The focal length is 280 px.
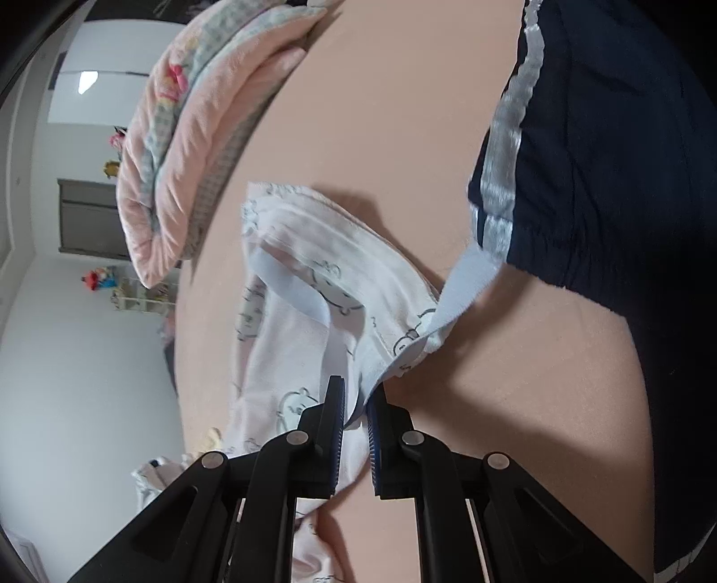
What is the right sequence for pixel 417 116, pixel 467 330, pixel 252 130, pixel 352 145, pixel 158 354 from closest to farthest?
pixel 467 330 → pixel 417 116 → pixel 352 145 → pixel 252 130 → pixel 158 354

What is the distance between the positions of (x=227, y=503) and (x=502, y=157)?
0.12m

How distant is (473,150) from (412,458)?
0.461 ft

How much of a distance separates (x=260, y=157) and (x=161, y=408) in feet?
7.39

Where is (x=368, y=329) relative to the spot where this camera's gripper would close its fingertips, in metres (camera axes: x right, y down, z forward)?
(0.004, -0.028, 0.007)

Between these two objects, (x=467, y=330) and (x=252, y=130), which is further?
(x=252, y=130)

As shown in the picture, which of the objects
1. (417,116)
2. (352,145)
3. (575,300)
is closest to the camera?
(575,300)

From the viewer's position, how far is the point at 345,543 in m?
0.15

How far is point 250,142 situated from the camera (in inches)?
20.52

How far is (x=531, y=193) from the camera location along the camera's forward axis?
0.210 ft

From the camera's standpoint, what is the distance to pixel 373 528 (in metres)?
0.13

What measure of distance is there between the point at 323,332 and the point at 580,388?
0.12 m

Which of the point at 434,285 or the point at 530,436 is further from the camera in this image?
the point at 434,285

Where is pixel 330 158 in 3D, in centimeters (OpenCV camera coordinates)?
(-2.5, -13.9, 22.5)

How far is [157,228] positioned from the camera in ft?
2.20

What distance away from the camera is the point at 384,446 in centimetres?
7.5

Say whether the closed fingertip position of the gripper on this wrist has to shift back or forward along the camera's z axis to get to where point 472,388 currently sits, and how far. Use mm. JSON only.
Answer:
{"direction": "back", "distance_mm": 22}

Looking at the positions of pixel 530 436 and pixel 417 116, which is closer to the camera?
pixel 530 436

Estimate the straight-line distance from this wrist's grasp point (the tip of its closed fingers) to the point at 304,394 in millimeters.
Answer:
41

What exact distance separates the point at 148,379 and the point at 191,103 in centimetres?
226.2

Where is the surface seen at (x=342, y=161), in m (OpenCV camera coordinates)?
(-0.013, -0.125, 0.208)

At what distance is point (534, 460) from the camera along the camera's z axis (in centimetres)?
7.9

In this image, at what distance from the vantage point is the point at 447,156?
0.424 feet

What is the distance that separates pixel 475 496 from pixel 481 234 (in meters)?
0.08

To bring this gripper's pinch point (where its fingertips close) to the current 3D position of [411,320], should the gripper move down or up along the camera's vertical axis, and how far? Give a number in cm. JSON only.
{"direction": "up", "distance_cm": 3.2}

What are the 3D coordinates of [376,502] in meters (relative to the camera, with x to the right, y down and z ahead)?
(0.011, 0.113, 0.136)

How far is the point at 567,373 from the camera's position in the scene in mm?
77
